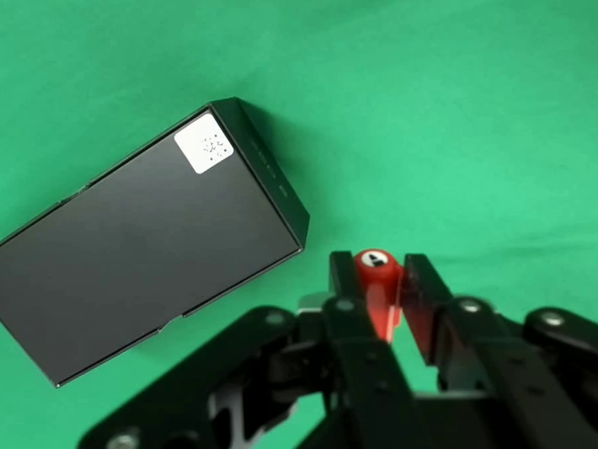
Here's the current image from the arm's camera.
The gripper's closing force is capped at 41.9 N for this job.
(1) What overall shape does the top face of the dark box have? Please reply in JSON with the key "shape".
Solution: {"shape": "rectangle"}
(2) The spot at pixel (380, 279) — depth? Round it.
Solution: Its depth is about 16 cm.
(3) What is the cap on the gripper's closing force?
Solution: The closing force is capped at 41.9 N.
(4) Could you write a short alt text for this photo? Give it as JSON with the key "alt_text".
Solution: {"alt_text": "A robotic gripper holds a small red object beside a black box with a white sticker, on a green surface."}
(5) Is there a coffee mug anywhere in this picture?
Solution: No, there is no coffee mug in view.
